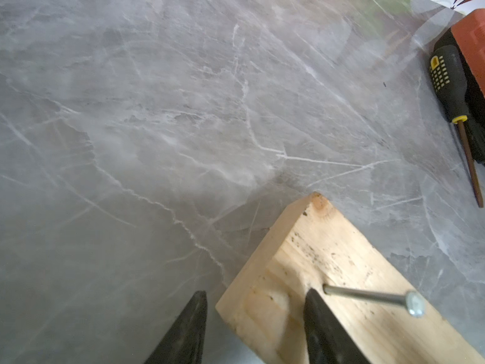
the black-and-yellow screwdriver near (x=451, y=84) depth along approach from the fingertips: 21.6 cm
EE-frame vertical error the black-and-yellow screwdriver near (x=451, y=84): 7.5 cm up
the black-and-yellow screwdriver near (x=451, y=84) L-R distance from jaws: 24.0 cm to the right
